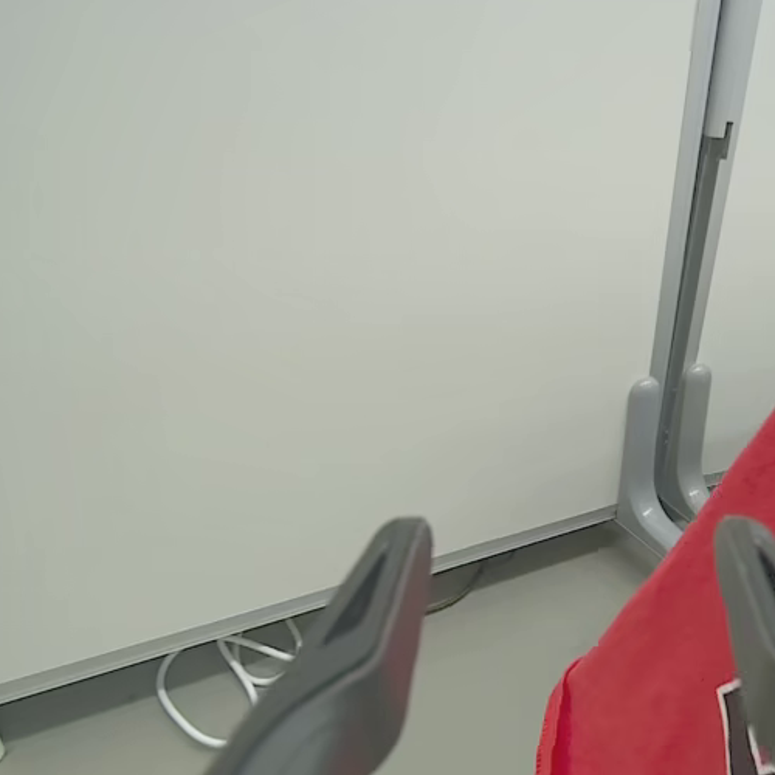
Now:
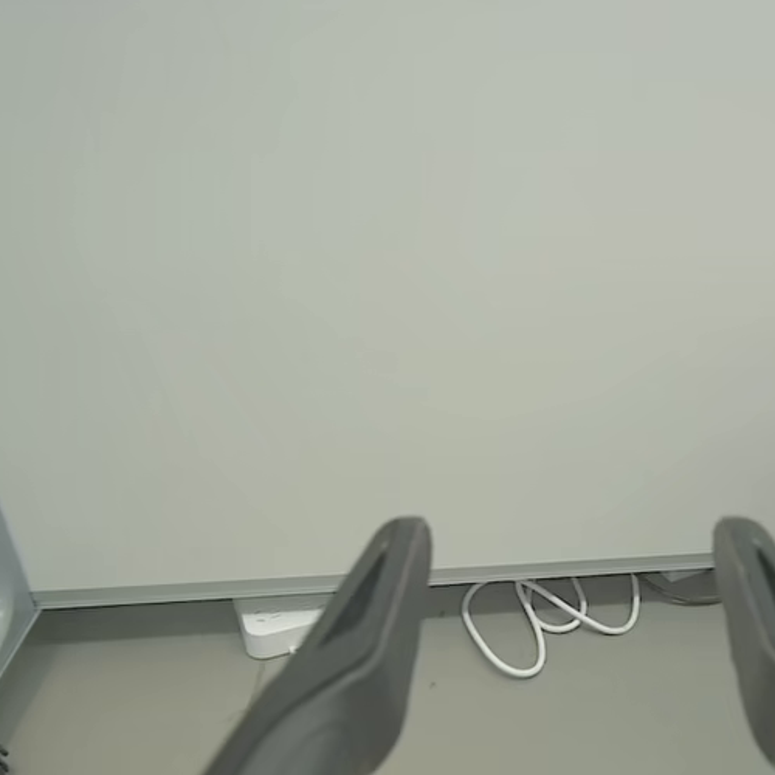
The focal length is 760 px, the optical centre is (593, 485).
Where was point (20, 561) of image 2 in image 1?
out of view
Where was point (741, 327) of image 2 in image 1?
[394, 325]
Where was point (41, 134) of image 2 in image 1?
out of view
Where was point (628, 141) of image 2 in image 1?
[205, 139]
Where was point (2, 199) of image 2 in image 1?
out of view
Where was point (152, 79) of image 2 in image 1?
out of view
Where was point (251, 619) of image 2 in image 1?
out of view
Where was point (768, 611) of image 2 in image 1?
on the gripper
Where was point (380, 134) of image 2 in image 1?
out of view
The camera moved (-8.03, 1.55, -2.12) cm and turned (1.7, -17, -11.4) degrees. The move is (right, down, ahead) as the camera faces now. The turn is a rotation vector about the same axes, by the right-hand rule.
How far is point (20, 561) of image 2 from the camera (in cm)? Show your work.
In image 1: out of view, so can't triangulate
Depth: about 66.1 cm
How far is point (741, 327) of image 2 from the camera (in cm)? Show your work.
In image 1: (394, 325)
Lens distortion: small
With the camera's turn undone = (394, 325) rotated by (-1.7, 17, 11.4) degrees = (655, 339)
Shift in x = 655 - 741 = -86 px
Pixels from centre = 655 - 593 = 62 px
Depth = (focal length * move right - pixels from centre * move ahead) / shift = (760 * (-8.03) - 62 * (-2.12)) / (-86) = (-6102.8 - (-131.44)) / (-86) = -5971.36 / (-86) = 69.4 cm
